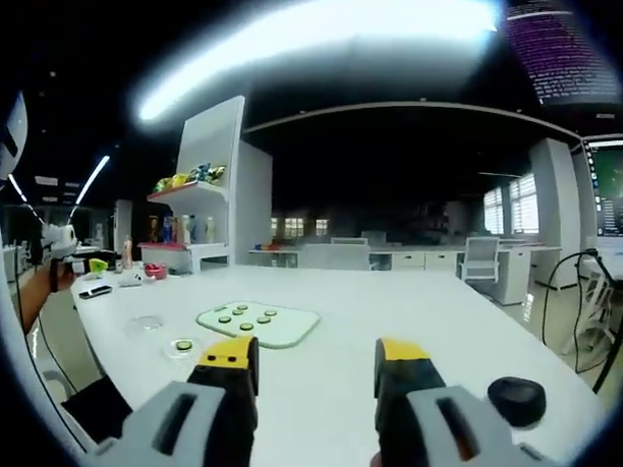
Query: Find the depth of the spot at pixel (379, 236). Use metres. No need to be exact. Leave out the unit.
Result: 3.5
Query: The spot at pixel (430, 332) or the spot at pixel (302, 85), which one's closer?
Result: spot at pixel (430, 332)
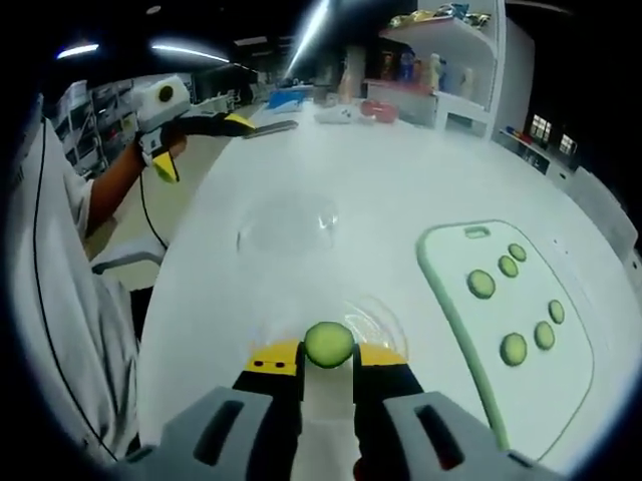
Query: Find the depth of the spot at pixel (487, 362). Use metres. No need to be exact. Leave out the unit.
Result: 0.1
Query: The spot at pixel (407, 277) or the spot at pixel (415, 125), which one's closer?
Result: spot at pixel (407, 277)
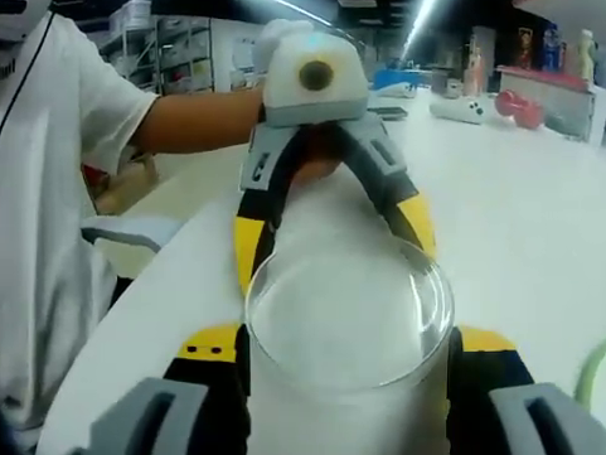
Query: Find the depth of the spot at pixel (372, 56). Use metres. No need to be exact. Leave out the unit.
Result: 5.3
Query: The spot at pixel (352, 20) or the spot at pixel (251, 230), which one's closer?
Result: spot at pixel (251, 230)
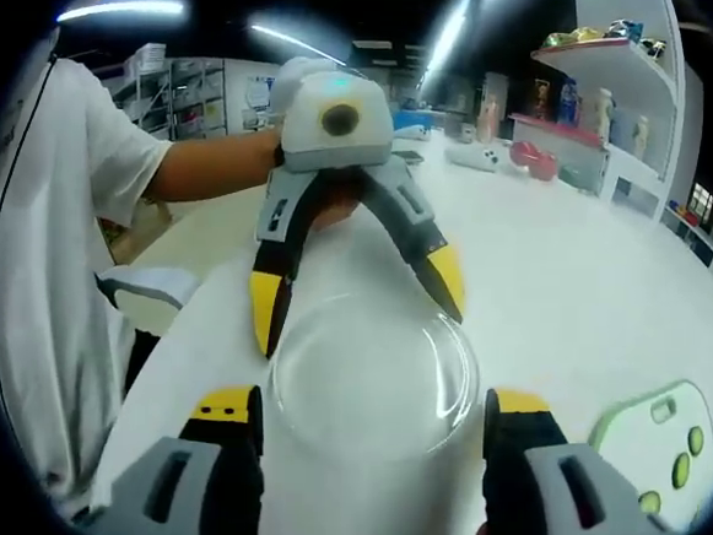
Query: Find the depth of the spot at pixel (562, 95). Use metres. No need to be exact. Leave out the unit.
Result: 0.5
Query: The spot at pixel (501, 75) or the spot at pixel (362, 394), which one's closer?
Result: spot at pixel (362, 394)
